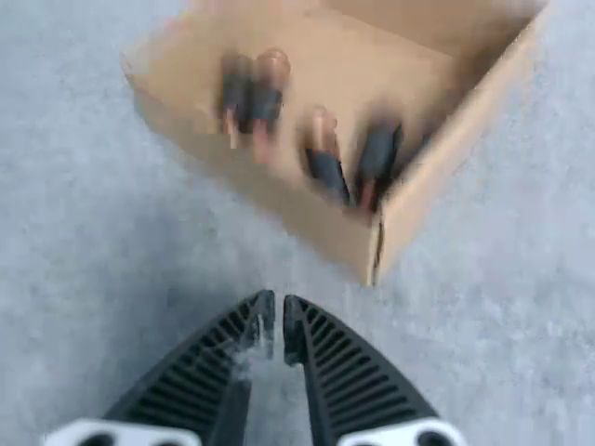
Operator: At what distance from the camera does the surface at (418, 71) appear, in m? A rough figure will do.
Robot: 0.26 meters
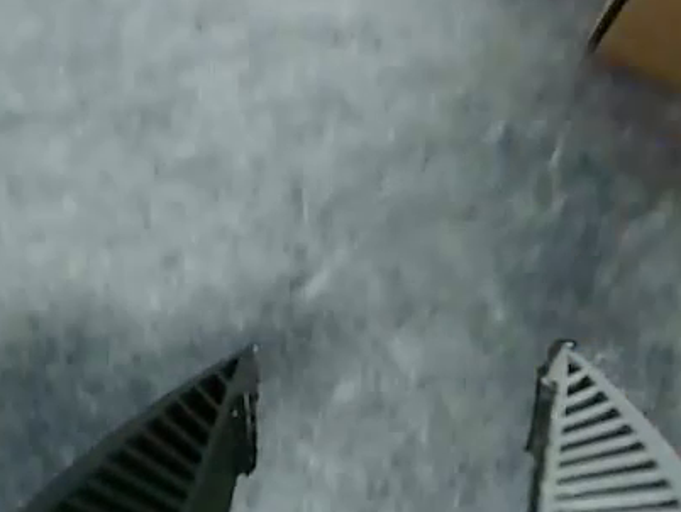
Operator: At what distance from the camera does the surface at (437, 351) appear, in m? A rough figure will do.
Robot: 0.18 meters
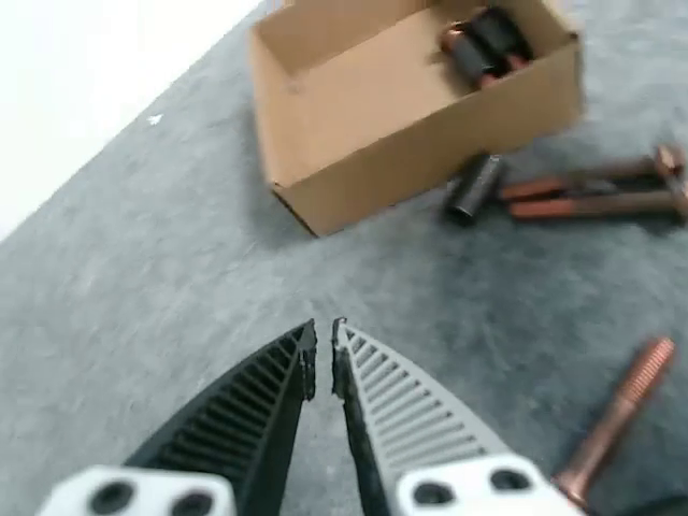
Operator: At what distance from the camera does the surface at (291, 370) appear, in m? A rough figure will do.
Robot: 0.11 meters
